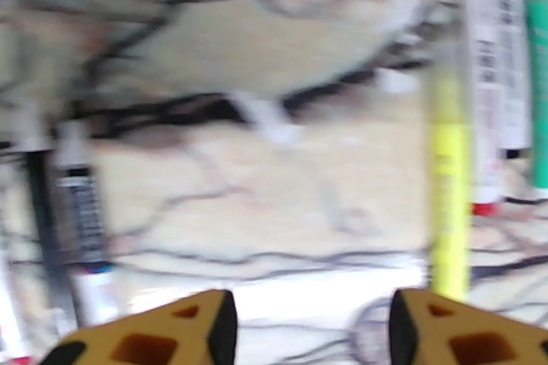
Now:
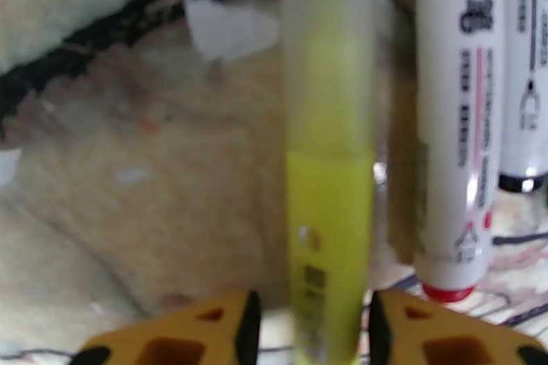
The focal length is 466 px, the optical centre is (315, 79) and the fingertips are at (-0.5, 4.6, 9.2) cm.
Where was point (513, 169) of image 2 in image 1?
[505, 145]
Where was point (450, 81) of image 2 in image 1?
[476, 100]
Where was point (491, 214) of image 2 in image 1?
[498, 164]
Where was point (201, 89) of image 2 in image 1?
[383, 105]
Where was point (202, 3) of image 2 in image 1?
[386, 71]
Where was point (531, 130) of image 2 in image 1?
[512, 127]
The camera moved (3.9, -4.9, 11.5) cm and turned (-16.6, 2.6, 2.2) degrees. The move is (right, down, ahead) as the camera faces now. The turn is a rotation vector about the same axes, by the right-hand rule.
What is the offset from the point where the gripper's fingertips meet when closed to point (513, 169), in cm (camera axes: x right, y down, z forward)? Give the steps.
Same point in image 1: (505, 145)
Lens distortion: small
Corrected for the turn = (505, 145) rotated by (16.6, -2.6, -2.2) degrees = (481, 2)
Disparity in y = 2 − 169 = -167 px
Pixels from centre = 2 − 79 = -77 px
Depth = (focal length × move down − pixels from centre × move ahead) ÷ disparity = (466 × (-4.9) − (-77) × 11.5) ÷ (-167) = (-2283.4 − (-885.5)) ÷ (-167) = -1397.9 ÷ (-167) = 8.4 cm
Right of the camera ≈ 3.9 cm
Down from the camera ≈ 1.8 cm
From the fingertips = (right, down, depth) − fingertips = (3.9, 1.8, 8.4) − (-0.5, 4.6, 9.2) = (4.4, -2.8, -0.8) cm
Is that point where the fingertips would close? no
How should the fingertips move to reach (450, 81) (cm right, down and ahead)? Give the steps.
Same point in image 1: (476, 100)
Lens distortion: small
Corrected for the turn = (476, 100) rotated by (16.6, -2.6, -2.2) degrees = (455, -43)
Disparity in y = -43 − 81 = -124 px
Pixels from centre = -43 − 79 = -122 px
Depth = (focal length × move down − pixels from centre × move ahead) ÷ disparity = (466 × (-4.9) − (-122) × 11.5) ÷ (-124) = (-2283.4 − (-1403)) ÷ (-124) = -880.4 ÷ (-124) = 7.1 cm
Right of the camera = (x − centre x) × depth ÷ focal length = (450 − 315) × 7.1 ÷ 466 = 2.1 cm
Down from the camera = (y − centre y) × depth ÷ focal length = (81 − 79) × 7.1 ÷ 466 = 0.0 cm
From the fingertips = (right, down, depth) − fingertips = (2.1, 0.0, 7.1) − (-0.5, 4.6, 9.2) = (2.6, -4.6, -2.1) cm
Is that point where the fingertips would close? no
